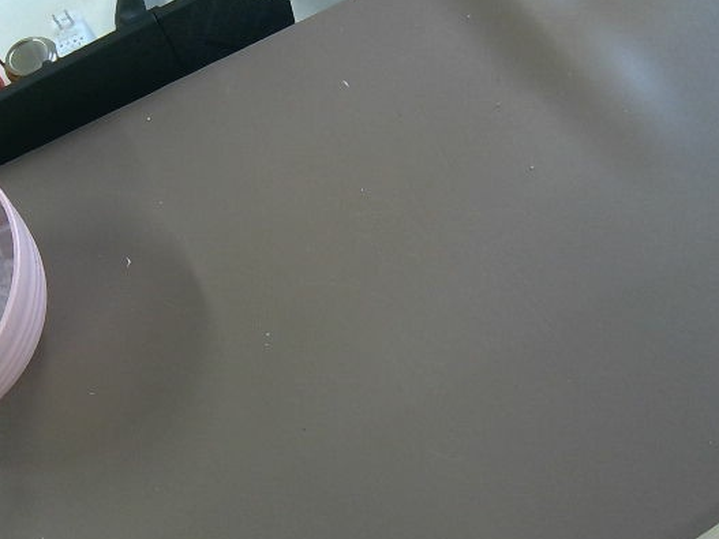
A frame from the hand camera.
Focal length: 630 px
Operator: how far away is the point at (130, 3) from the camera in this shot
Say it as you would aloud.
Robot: Sixty-four centimetres
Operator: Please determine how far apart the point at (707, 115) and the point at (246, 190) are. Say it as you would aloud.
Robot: Thirty-four centimetres
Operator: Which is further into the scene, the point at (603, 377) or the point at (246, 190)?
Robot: The point at (246, 190)
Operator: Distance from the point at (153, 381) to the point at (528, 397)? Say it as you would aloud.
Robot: Twenty-five centimetres
